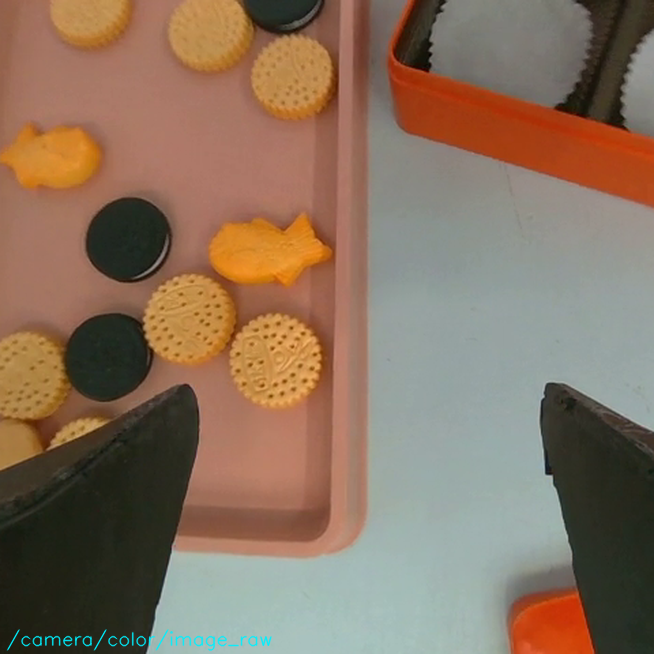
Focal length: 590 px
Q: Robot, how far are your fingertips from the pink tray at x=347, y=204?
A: Around 16.7 cm, I'd say.
